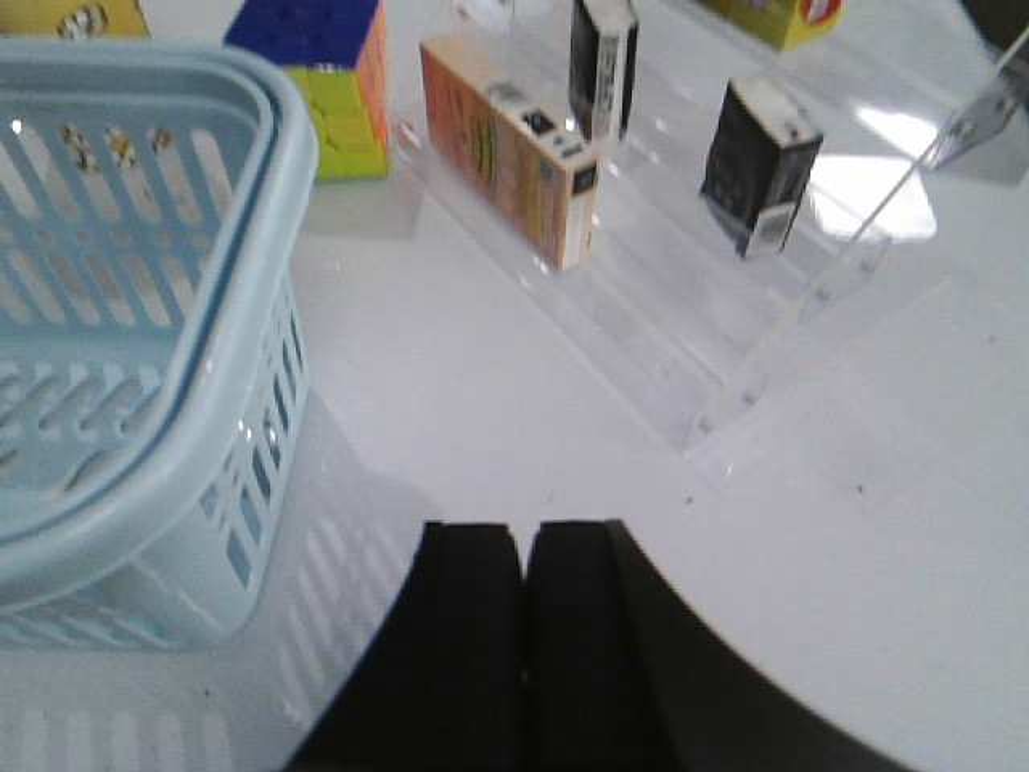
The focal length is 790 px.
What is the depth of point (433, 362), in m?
0.454
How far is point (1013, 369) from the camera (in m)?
0.454
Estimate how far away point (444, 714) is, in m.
0.074
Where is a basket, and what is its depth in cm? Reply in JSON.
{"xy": [158, 160], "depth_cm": 35.1}
